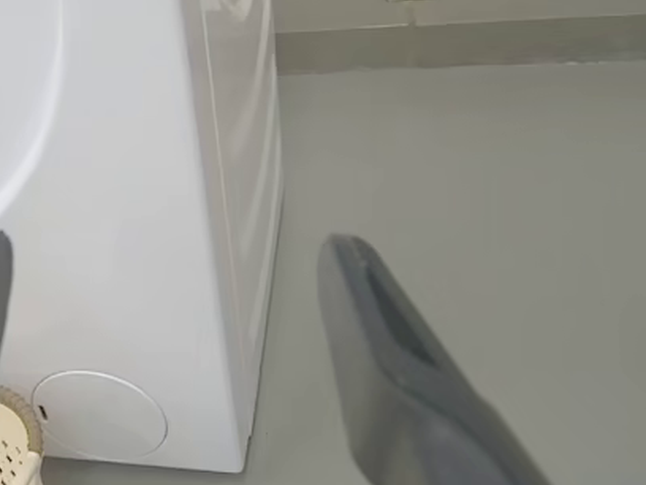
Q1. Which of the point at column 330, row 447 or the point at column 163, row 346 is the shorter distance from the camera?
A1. The point at column 163, row 346

